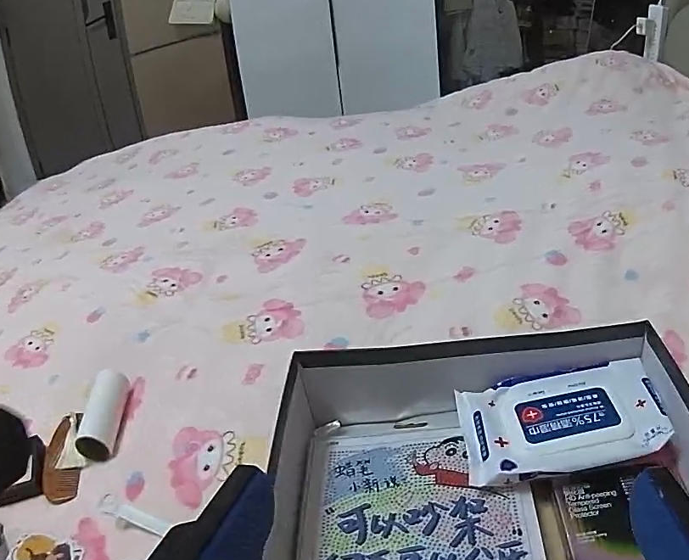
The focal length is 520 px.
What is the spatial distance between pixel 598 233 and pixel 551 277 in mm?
107

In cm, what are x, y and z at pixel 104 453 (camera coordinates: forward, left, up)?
(47.9, 25.4, -16.7)

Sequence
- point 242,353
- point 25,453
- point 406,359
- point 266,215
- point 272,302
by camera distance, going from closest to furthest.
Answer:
1. point 25,453
2. point 406,359
3. point 242,353
4. point 272,302
5. point 266,215

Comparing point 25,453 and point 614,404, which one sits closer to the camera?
point 25,453

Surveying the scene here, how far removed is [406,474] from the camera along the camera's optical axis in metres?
0.371

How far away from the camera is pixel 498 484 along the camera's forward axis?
1.089 ft

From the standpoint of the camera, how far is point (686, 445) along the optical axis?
12.02 inches

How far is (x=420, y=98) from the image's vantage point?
1936 mm

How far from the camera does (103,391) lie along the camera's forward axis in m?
0.522

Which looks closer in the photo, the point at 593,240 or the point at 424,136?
the point at 593,240

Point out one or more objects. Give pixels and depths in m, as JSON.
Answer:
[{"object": "bed", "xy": [458, 224], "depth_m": 0.742}, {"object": "bagged picture kit", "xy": [420, 542], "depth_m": 0.319}, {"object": "screen-protector box", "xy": [598, 542], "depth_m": 0.285}]

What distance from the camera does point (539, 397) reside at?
0.380 m

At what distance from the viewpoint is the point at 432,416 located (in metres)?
0.423

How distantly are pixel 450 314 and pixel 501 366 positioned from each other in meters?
0.178

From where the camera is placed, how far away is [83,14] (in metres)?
2.239

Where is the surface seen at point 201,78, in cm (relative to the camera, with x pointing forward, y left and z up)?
(201.7, 61.9, 83.1)

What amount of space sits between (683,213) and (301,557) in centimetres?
60.8

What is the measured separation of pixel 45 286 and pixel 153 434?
17.90 inches
